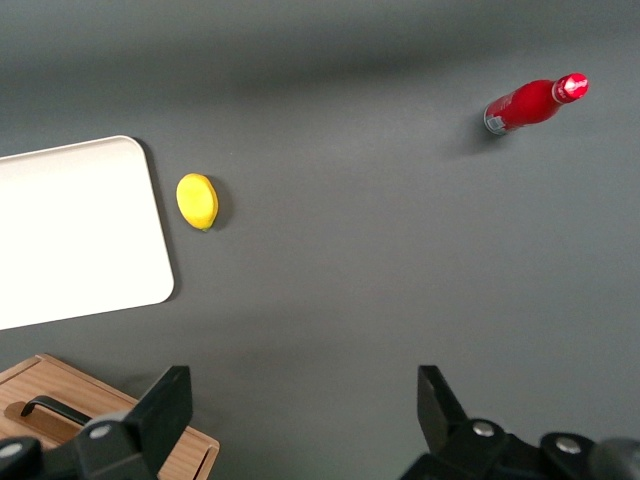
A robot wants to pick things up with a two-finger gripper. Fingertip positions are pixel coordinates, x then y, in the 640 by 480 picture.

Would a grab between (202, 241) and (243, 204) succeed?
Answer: No

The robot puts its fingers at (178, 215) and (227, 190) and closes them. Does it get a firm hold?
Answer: Yes

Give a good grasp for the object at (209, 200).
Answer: [[176, 205], [226, 198]]

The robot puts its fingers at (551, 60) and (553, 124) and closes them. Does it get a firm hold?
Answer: Yes

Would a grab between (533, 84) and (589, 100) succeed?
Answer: Yes

